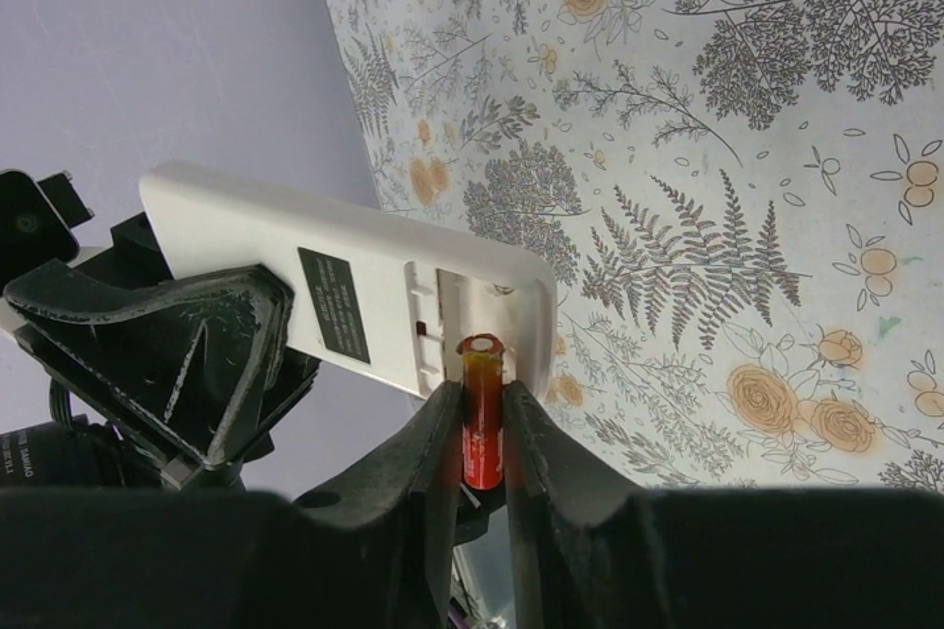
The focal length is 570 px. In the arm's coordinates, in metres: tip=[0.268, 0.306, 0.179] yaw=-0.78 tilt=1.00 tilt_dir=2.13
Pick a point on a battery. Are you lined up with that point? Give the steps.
Battery: at (480, 437)
Spot straight below the gripper: (852, 214)
Gap right in the picture ≈ 0.008 m, ignoring height (the point only appears left of the landing spot because of the viewpoint)
Gap up in the picture ≈ -0.006 m
Picture right, in the arm's axes = (cos(yaw), sin(yaw)) = (cos(-0.78), sin(-0.78)) = (0.711, -0.703)
Picture up, in the arm's axes = (-sin(yaw), cos(yaw)) = (0.703, 0.711)
Move = gap right × picture right + gap up × picture up = 0.008 × (0.711, -0.703) + (-0.006) × (0.703, 0.711) = (0.001, -0.010) m
Goal = tip + move = (0.268, 0.306) + (0.001, -0.010) = (0.269, 0.296) m
Length of the move = √(0.001² + (-0.010)²) = 0.010 m
Lined up (within 0.02 m)? 0.010 < 0.02, so yes
